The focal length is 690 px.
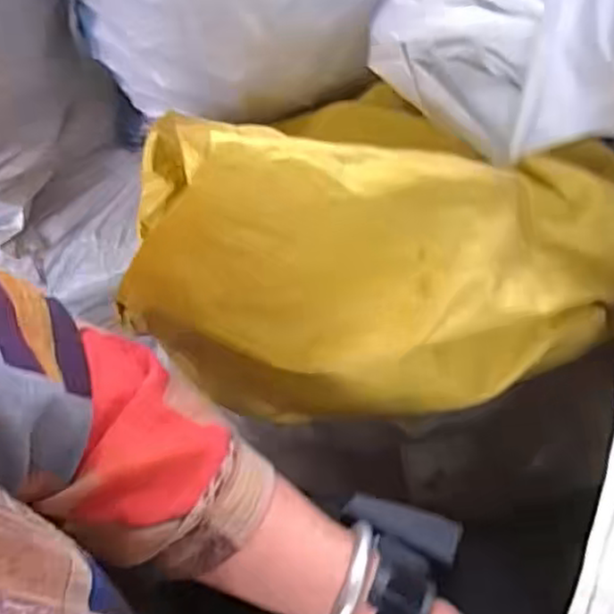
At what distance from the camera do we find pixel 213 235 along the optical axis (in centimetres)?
38.5

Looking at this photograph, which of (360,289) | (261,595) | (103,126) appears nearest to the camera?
(261,595)

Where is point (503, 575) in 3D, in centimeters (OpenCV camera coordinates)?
(22.2, 30.2, 77.8)

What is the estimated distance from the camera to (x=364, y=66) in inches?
19.41

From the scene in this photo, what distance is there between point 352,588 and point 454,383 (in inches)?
6.00

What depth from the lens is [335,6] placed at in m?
0.45

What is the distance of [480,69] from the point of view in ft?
1.65

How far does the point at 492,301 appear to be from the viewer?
1.438 ft

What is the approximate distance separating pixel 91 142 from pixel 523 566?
2.131 feet

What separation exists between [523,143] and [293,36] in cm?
17.5

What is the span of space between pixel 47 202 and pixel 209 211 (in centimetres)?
34.8

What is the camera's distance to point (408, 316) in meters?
0.43

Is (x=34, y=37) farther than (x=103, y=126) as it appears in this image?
No

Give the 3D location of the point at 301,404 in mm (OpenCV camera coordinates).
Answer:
(-4, 71, 502)

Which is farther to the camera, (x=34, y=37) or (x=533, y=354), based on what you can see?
(x=34, y=37)

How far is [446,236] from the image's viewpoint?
0.43m

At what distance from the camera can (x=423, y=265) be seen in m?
0.44

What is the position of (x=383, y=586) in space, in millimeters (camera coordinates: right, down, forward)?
(40, 148, 365)

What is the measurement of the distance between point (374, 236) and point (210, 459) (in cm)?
15.7

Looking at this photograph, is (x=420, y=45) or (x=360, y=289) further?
(x=420, y=45)

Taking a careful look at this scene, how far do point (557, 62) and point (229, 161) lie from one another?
0.24 meters

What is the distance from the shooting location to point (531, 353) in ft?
1.54

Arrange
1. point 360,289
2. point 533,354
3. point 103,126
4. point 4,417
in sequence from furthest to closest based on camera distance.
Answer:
point 103,126 > point 533,354 > point 360,289 > point 4,417
